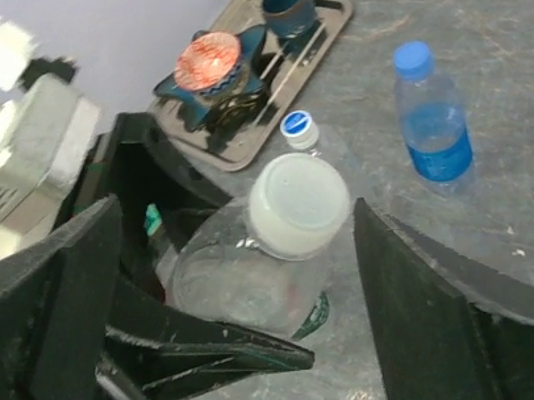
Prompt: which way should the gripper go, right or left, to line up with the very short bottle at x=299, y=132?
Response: Right

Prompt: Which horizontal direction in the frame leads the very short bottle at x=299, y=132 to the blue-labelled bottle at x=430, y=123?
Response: Right

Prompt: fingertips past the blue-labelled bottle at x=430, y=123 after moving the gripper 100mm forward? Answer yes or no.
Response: No

